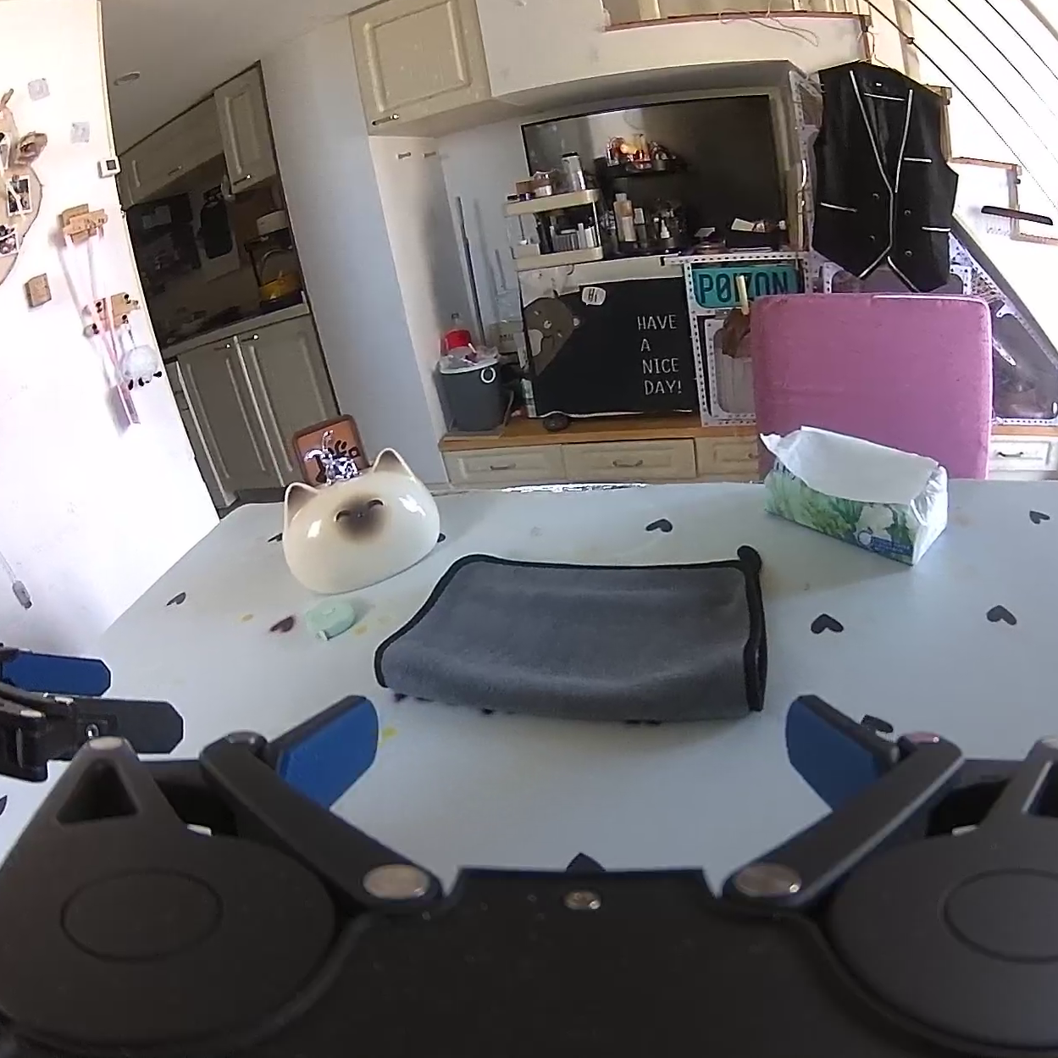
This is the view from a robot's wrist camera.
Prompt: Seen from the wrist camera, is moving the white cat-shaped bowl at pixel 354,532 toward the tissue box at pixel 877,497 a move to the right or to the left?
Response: right

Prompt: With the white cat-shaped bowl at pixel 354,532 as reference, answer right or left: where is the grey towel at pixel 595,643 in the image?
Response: right

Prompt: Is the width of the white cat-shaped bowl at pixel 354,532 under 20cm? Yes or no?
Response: yes

